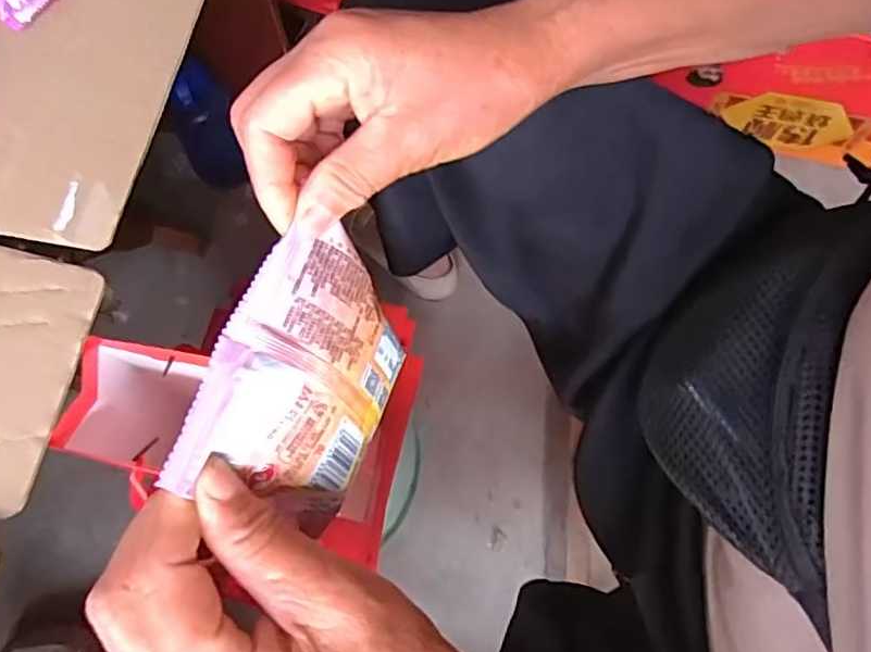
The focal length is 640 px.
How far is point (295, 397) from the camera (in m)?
0.237
